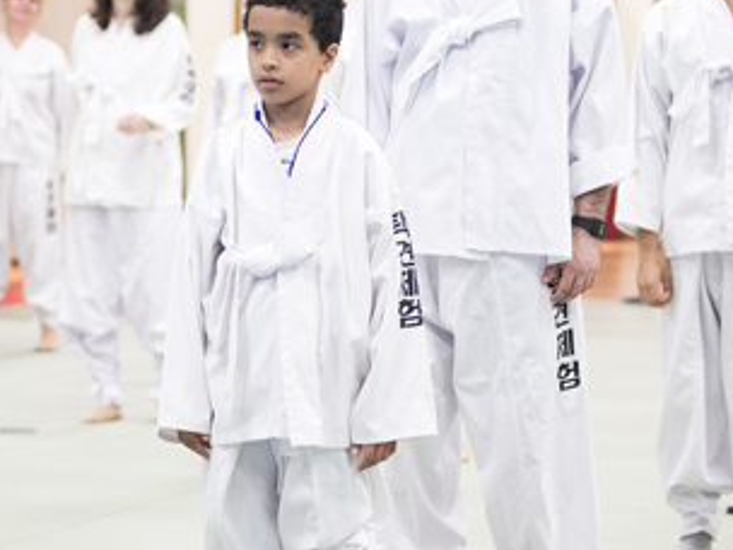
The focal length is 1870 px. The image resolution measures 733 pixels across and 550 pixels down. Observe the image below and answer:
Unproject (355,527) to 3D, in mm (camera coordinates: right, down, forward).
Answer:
(-19, 440, 3262)

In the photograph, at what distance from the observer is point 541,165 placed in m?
3.75

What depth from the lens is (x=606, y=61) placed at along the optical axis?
150 inches

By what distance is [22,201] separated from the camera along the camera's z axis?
9870 millimetres

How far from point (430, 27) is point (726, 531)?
2135mm

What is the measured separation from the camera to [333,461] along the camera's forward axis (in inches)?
128

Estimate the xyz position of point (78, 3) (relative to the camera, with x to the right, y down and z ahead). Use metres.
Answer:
(-2.05, -1.93, 13.27)

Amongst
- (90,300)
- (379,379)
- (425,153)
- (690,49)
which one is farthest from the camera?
(90,300)

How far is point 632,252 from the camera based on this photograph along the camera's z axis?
57.1ft

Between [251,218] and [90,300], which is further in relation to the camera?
[90,300]

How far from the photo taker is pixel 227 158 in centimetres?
331

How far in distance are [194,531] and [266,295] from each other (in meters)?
2.11

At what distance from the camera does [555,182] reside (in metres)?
3.75

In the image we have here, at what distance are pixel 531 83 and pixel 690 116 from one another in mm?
1045

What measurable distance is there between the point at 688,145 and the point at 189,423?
191 centimetres

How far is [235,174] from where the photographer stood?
330 centimetres

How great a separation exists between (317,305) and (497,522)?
2.56 feet

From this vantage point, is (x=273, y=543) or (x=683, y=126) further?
(x=683, y=126)

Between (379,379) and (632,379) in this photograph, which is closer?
(379,379)

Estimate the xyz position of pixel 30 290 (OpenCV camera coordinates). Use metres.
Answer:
(-1.78, 0.08, 9.83)

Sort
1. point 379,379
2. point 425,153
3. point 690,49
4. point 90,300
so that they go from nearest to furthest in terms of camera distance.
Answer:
point 379,379 < point 425,153 < point 690,49 < point 90,300

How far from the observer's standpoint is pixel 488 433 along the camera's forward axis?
3.76 meters

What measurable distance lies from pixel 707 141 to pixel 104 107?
349cm
